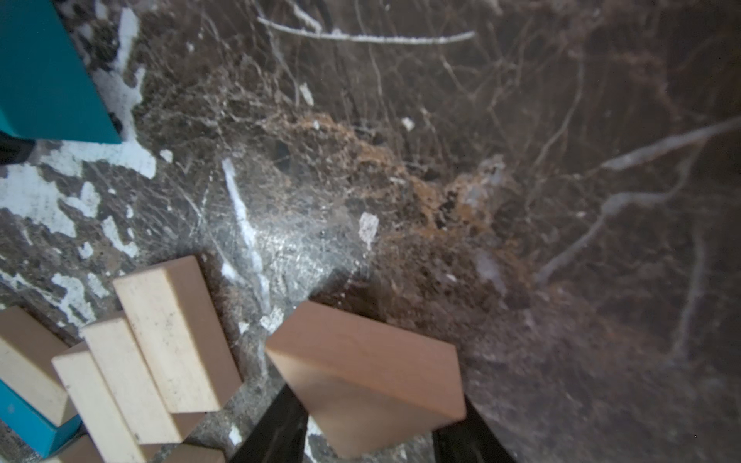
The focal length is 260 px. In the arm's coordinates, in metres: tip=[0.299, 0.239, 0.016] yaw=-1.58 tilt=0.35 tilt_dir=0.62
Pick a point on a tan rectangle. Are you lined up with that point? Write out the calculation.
Tan rectangle: at (155, 426)
Going straight down, the gripper lands at: (369, 380)
Gap right in the picture ≈ -0.099 m
Gap up in the picture ≈ -0.037 m
Picture right, in the arm's axes = (cos(yaw), sin(yaw)) = (cos(-1.58), sin(-1.58)) = (-0.009, -1.000)
Picture up, in the arm's axes = (-sin(yaw), cos(yaw)) = (1.000, -0.009)
Move = gap right × picture right + gap up × picture up = -0.099 × (-0.009, -1.000) + (-0.037) × (1.000, -0.009) = (-0.036, 0.099) m
Goal = tip + move = (0.299, 0.239) + (-0.036, 0.099) = (0.263, 0.338) m
Length of the move = √((-0.036)² + 0.099²) = 0.105 m
Lined up (within 0.02 m)? 0.105 ≥ 0.02, so no
